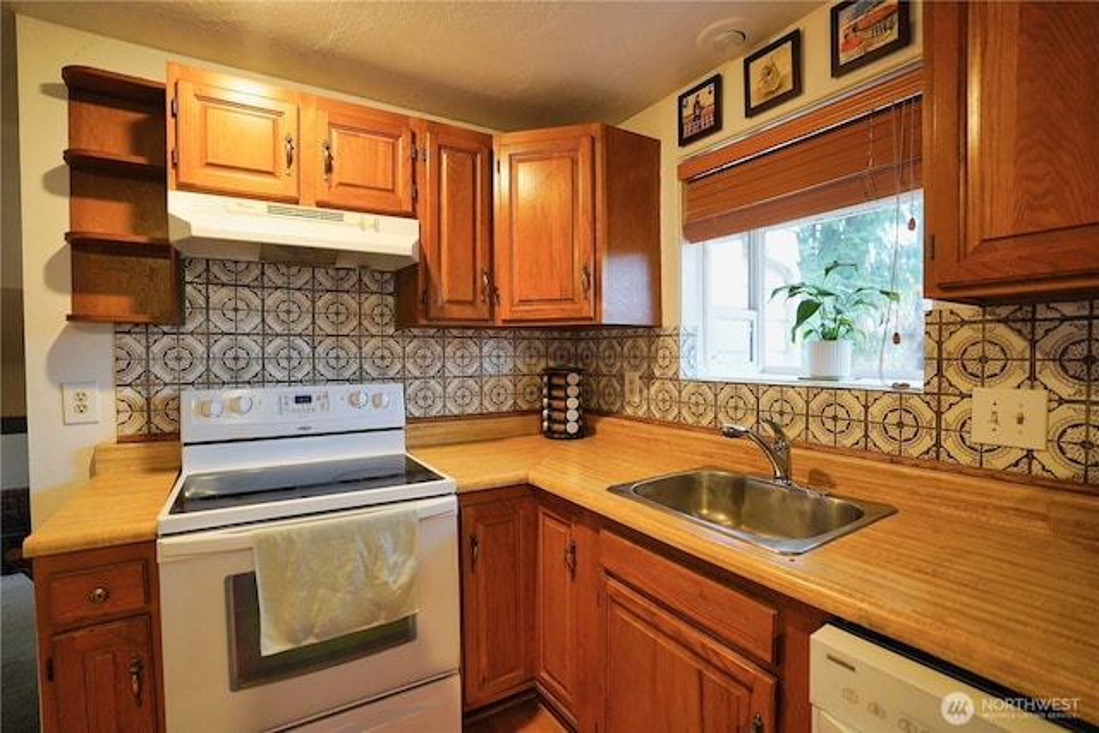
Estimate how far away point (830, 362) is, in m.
1.524
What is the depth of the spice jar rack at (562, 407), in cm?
223.0
